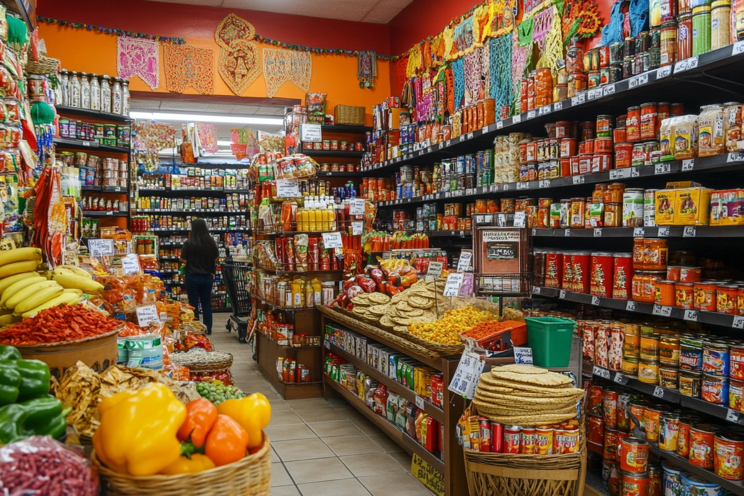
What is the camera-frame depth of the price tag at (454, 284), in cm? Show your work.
Edge pixels: (456, 272), (450, 296)
Physical size parallel to the image plane ≈ 14.5 cm
Size in pixels = sqrt((456 - 450)^2 + (296 - 272)^2) = 25 px
Focal length ≈ 620 px
Distance = focal length * physical size / size in pixels = 620 * 14.5 / 25 = 359.6 cm
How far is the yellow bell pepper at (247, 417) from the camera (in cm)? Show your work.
Edge pixels: (222, 401), (259, 445)
Physical size parallel to the image plane ≈ 14.1 cm
Size in pixels = sqrt((259 - 222)^2 + (445 - 401)^2) = 57 px
Distance = focal length * physical size / size in pixels = 620 * 14.1 / 57 = 153.4 cm
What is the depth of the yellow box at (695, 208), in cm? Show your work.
Edge pixels: (693, 187), (693, 225)
Physical size parallel to the image plane ≈ 18.8 cm
Size in pixels = 225 - 187 = 38 px
Distance = focal length * physical size / size in pixels = 620 * 18.8 / 38 = 306.7 cm
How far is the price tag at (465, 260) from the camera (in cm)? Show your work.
Edge pixels: (463, 249), (463, 272)
Physical size parallel to the image plane ≈ 14.0 cm
Size in pixels = 272 - 249 = 23 px
Distance = focal length * physical size / size in pixels = 620 * 14.0 / 23 = 377.4 cm
